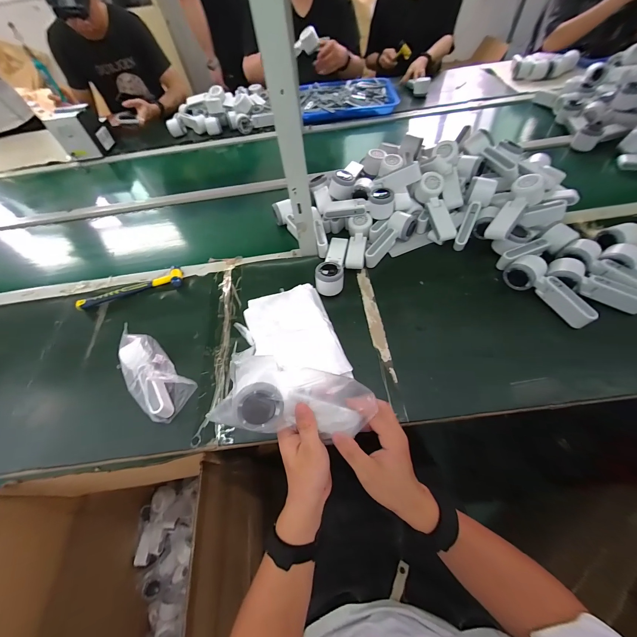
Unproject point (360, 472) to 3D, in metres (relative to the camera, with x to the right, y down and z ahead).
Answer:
(0.049, 0.183, 0.326)

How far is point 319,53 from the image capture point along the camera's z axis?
1059 millimetres

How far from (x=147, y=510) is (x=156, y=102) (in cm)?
162.5

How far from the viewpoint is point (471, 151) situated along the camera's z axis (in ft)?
2.251

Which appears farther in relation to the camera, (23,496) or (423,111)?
(423,111)

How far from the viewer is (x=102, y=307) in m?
0.652

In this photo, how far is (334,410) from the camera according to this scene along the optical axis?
13.94 inches

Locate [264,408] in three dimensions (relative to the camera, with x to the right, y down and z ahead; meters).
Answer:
(-0.063, 0.106, 0.322)

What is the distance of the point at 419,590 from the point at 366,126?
132.6 centimetres

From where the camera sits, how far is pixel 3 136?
1.295 meters

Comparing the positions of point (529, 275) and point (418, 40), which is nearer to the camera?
point (529, 275)

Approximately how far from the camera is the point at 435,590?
43.6 centimetres

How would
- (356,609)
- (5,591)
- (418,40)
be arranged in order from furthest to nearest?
(418,40), (5,591), (356,609)

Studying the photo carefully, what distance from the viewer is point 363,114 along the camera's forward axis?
3.426ft

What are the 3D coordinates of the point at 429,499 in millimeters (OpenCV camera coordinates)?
(134, 219, 334)

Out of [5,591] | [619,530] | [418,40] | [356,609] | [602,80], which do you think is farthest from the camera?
[418,40]

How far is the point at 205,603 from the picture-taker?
1.530 feet

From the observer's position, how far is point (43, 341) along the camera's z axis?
62.2 centimetres

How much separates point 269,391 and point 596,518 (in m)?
1.009

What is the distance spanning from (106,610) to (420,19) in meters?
2.375

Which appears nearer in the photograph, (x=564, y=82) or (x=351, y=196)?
(x=351, y=196)

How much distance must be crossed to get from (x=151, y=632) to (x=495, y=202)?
60.62 inches

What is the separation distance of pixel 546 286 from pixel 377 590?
62.2 cm
